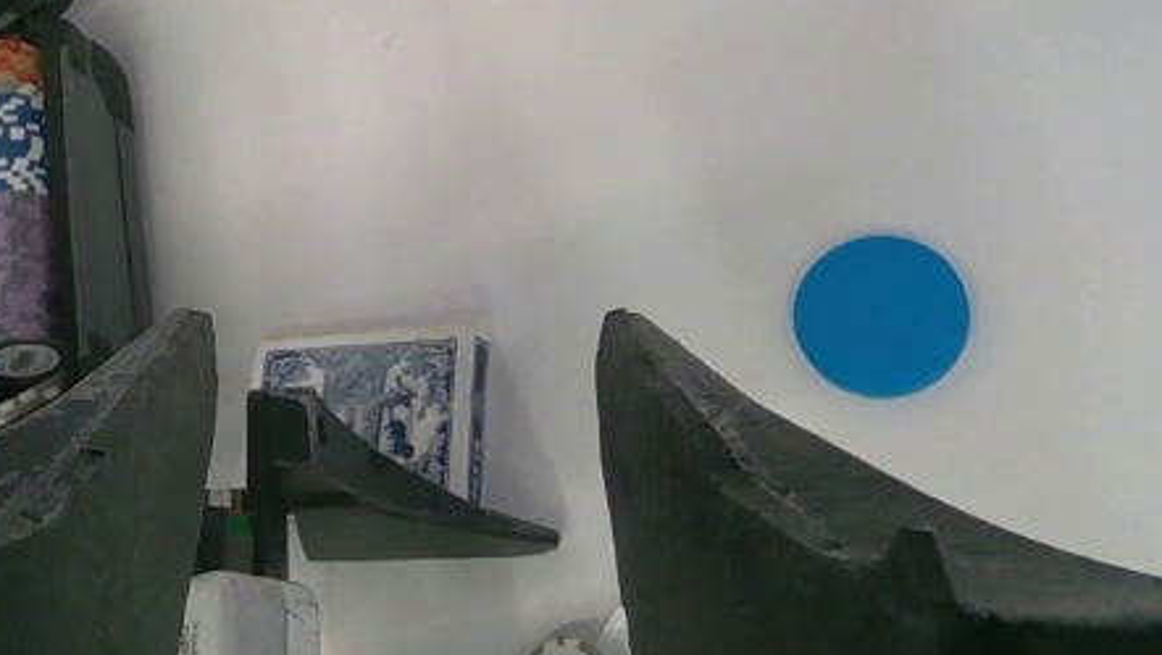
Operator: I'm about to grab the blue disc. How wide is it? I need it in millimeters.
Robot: 49 millimetres
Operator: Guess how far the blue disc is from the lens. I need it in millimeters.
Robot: 341 millimetres
